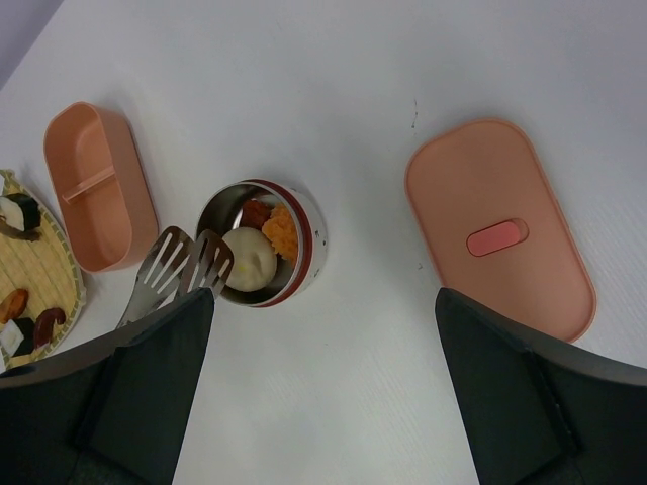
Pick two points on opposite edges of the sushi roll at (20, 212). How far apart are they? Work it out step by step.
True size ≈ 5.0 cm
Edges: (20, 193), (20, 231)
Size in the image = 231 − 193 = 38 px
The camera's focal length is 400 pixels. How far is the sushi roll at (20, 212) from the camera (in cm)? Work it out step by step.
Distance = focal length × true size / size in the image = 400 × 5.0 / 38 = 52.6 cm
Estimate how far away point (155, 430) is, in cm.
10.1
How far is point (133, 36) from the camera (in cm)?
45.3
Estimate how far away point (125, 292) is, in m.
0.48
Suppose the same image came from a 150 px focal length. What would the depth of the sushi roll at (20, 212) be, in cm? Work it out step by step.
Distance = focal length × true size / size in the image = 150 × 5.0 / 38 = 19.7 cm
